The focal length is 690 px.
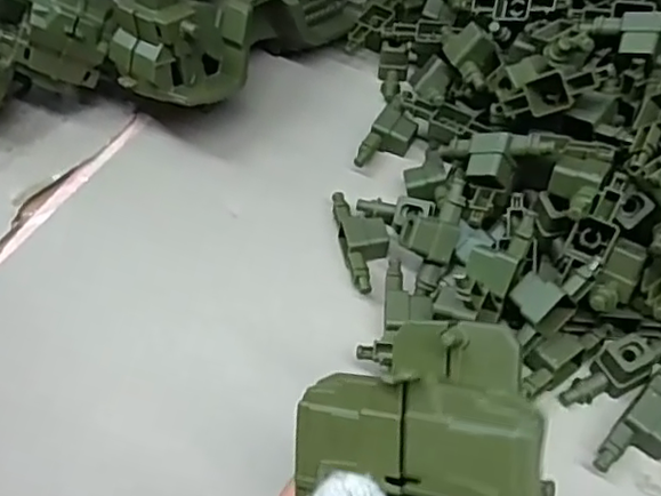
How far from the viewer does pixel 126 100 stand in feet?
1.581

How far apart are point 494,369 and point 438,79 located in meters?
0.257

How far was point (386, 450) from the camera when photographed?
20.5 cm

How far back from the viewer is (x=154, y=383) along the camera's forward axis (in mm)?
365

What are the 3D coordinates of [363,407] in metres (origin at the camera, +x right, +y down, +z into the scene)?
(0.010, 0.048, 0.210)

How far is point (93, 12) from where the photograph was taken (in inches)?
16.58

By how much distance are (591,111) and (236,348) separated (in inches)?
8.83

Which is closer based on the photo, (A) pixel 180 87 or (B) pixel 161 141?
(A) pixel 180 87

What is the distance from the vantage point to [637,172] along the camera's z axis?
329mm

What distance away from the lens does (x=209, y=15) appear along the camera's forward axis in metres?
0.416

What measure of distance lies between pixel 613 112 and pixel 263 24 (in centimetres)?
23.0

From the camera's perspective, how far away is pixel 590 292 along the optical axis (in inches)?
13.00

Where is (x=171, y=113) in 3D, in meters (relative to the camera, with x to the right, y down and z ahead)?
(-0.108, -0.091, 0.478)

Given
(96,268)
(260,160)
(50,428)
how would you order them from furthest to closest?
(260,160)
(96,268)
(50,428)

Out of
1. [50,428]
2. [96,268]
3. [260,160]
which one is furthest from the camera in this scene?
[260,160]

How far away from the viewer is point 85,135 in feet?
1.532

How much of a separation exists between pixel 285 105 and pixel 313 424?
0.968ft

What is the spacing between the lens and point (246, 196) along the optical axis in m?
0.427

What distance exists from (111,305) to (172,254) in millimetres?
45

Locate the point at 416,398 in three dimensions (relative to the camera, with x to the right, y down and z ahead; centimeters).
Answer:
(2.5, 4.4, 20.2)

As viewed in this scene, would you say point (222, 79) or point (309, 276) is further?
point (222, 79)

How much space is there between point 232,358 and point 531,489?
0.686 feet
